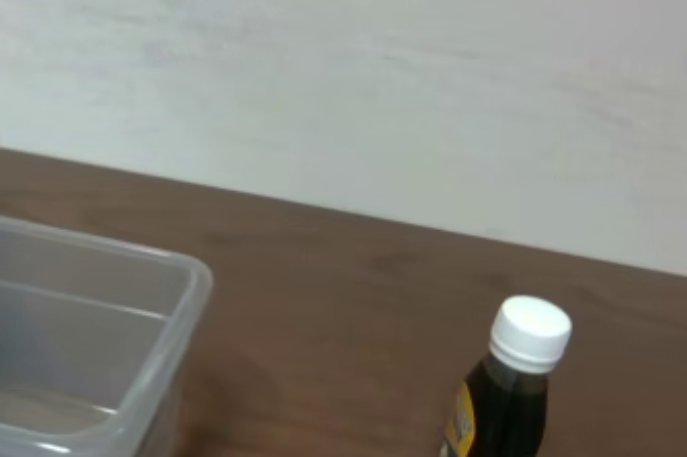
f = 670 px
Choose which is longer in real life, the white cap seen at (532, 326) or the bottle.
Answer: the bottle
Compared with the bottle, which side is the container seen at (17, 400) on in the image, left or right?
Answer: left
Relative to the photo, should the container seen at (17, 400) be pushed down or up so it arrives at the white cap seen at (532, 326)?
Answer: up
For the white cap seen at (532, 326) to end up at the container seen at (17, 400), does it shift right or left?
Answer: left
To get to the bottle, does the white cap seen at (532, 326) need to travel up or down in the frame?
Answer: down
